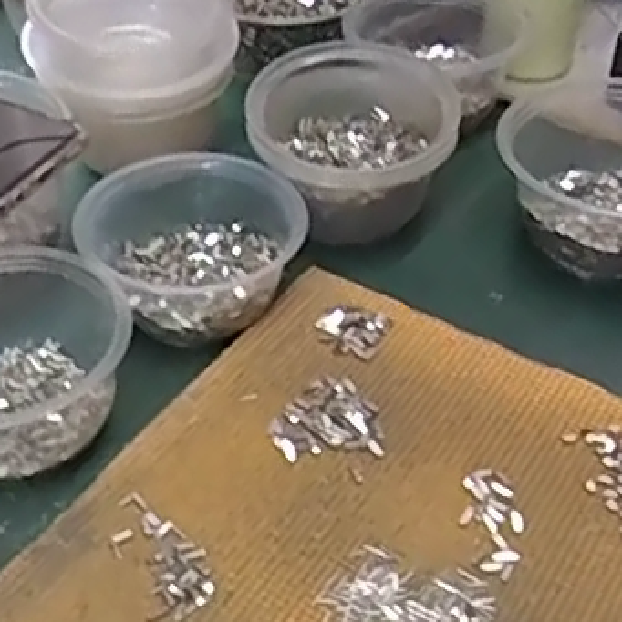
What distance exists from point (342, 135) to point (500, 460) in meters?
0.243

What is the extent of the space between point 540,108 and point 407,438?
0.956 ft

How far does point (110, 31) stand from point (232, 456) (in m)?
0.303

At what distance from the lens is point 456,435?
0.473 meters

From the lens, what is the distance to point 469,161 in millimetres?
663

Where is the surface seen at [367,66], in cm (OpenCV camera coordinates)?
(3.3, -14.1, 59.7)

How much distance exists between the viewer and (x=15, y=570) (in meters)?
0.427

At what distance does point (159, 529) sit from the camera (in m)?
0.437

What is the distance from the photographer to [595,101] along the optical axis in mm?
646

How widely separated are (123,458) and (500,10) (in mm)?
407

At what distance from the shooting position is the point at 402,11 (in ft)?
2.282

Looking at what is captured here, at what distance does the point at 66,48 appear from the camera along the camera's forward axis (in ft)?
1.916

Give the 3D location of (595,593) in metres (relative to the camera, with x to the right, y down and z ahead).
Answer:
(0.115, 0.114, 0.413)

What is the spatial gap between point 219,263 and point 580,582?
25.4cm

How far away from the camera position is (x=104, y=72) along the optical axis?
0.593m

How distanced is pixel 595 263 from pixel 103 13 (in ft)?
1.094

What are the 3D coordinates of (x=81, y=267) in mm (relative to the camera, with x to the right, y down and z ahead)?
(-109, -21, 490)

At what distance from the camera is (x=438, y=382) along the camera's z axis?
1.639 ft
